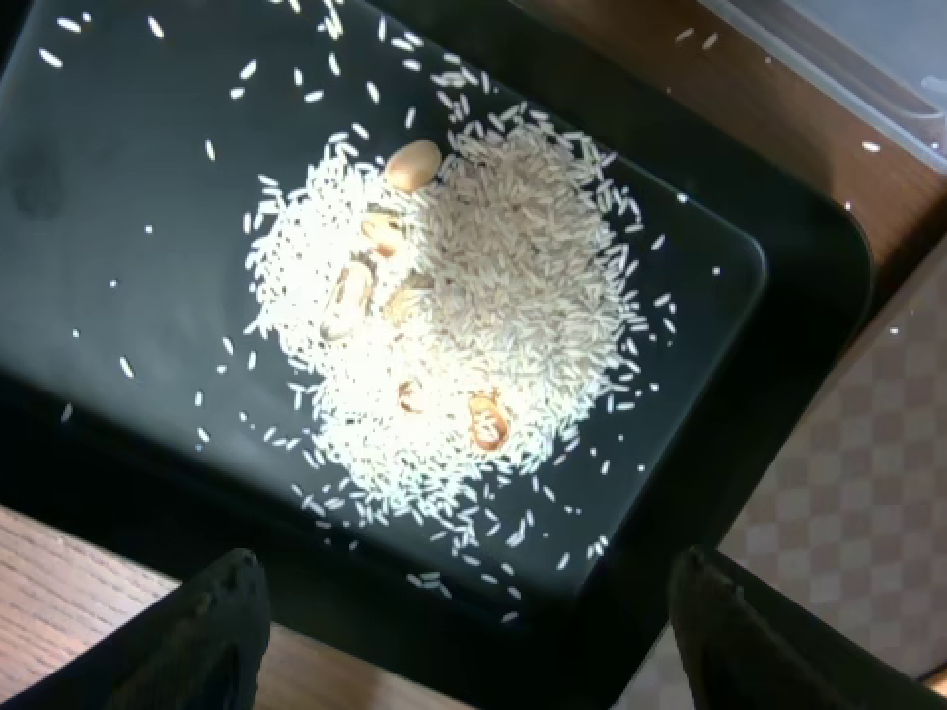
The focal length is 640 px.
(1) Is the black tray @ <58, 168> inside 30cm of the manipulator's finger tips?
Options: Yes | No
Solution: Yes
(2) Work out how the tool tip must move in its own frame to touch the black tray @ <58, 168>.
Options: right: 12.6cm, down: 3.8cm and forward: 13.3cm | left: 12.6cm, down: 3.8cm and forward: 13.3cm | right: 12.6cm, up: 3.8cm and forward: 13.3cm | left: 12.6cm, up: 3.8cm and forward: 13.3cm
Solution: left: 12.6cm, up: 3.8cm and forward: 13.3cm
